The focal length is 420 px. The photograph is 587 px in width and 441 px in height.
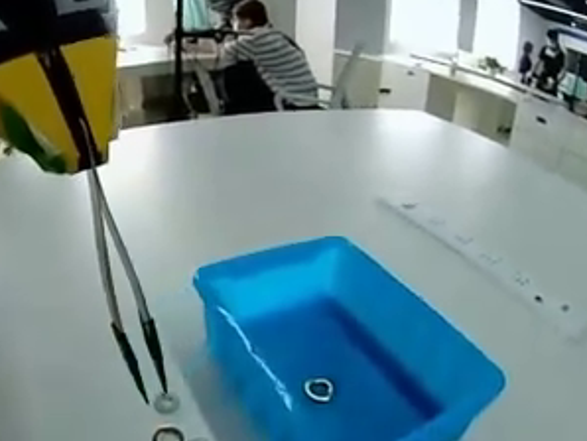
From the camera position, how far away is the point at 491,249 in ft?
1.456

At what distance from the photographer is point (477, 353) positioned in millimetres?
213

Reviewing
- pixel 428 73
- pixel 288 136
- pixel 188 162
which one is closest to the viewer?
pixel 188 162

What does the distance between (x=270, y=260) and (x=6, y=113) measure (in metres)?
0.204

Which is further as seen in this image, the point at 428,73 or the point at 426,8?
the point at 426,8

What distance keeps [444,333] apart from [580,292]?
0.285 metres

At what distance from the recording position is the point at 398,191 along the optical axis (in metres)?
0.551

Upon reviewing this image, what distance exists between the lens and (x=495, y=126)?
3.117 meters

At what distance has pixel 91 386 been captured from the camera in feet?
0.730

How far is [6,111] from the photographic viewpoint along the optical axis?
0.345 ft

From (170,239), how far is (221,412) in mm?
209

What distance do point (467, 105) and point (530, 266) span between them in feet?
10.090

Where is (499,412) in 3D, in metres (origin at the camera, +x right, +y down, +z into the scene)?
(0.145, 0.120, 0.237)

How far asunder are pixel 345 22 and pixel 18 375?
4.391 m

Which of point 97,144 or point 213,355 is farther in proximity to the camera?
point 213,355

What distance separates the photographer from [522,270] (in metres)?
0.412

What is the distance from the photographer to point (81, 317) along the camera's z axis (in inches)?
10.97

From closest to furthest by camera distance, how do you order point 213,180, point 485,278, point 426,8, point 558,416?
point 558,416
point 485,278
point 213,180
point 426,8

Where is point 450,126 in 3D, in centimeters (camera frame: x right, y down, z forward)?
(41.5, -26.1, 103.8)

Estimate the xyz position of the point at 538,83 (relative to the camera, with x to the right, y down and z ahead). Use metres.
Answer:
(3.033, -1.830, 4.327)

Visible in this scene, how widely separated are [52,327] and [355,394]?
0.224 meters

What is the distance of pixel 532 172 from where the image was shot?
79.2cm

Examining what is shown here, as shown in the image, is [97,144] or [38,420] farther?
[38,420]
